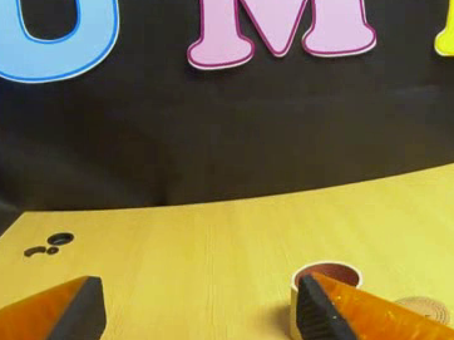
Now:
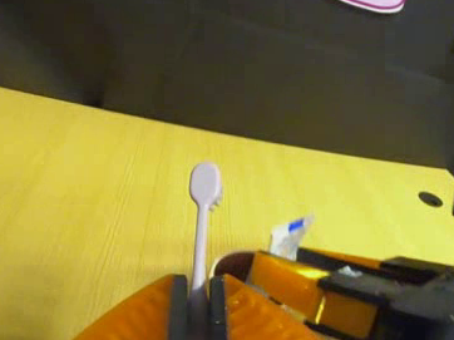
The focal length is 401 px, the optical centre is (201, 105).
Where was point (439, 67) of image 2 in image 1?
[428, 76]
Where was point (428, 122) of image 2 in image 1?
[440, 125]
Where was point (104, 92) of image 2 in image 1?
[166, 192]
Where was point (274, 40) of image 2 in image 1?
[287, 107]
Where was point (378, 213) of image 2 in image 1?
[429, 216]
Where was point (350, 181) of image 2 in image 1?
[397, 198]
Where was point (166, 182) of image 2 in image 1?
[243, 249]
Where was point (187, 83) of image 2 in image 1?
[233, 163]
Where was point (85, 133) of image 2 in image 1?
[166, 226]
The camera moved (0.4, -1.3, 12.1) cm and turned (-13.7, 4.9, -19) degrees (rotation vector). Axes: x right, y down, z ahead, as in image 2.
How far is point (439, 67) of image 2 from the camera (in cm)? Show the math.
In image 1: (428, 76)
Lens distortion: too large to triangulate
Depth by eye ≈ 60.5 cm
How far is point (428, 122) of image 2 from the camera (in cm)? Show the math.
In image 1: (440, 125)
Lens distortion: too large to triangulate
Depth by eye ≈ 67.3 cm
